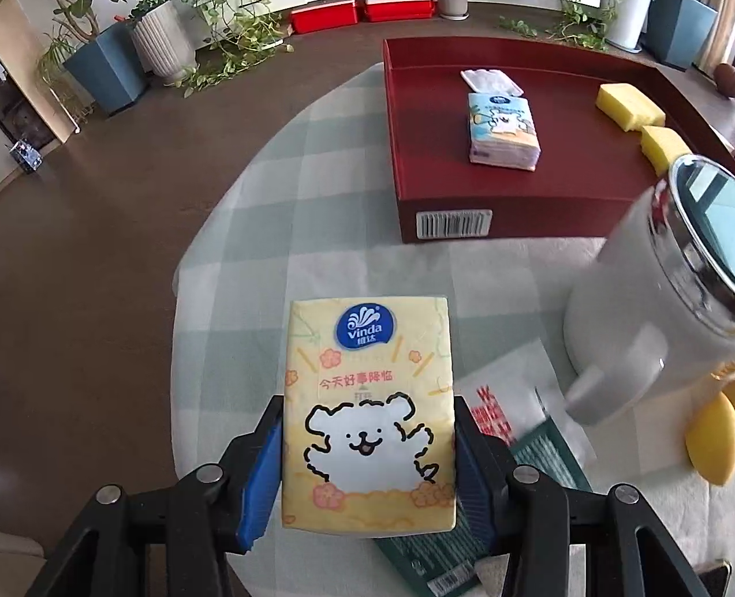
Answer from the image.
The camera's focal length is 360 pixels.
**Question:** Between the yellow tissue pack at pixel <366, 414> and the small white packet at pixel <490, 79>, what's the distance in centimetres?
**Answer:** 35.6

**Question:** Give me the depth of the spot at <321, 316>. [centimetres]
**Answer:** 10.9

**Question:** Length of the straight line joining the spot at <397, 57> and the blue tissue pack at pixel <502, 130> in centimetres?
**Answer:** 18.2

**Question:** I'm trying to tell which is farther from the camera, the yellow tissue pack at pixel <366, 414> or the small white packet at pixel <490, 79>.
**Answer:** small white packet

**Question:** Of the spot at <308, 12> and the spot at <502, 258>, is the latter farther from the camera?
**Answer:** no

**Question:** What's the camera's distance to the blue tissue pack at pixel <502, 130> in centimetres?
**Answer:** 23.1

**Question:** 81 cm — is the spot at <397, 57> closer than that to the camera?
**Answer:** yes

